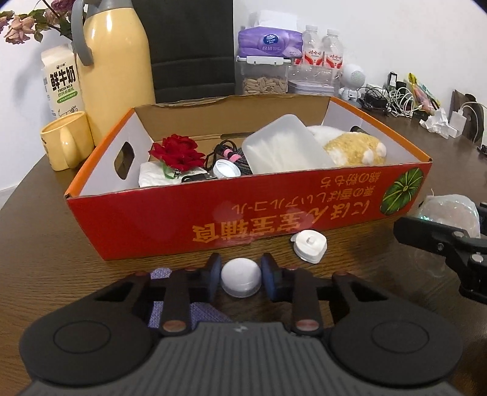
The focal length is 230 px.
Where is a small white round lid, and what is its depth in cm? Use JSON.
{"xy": [240, 279], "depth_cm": 14.0}
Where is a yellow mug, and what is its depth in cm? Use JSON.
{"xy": [65, 139], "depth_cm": 25.4}
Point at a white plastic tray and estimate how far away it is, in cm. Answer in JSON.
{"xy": [283, 146], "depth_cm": 19.4}
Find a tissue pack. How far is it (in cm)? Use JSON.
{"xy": [269, 41], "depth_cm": 38.4}
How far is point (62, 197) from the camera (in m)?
0.244
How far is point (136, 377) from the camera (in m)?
0.036
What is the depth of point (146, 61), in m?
0.320
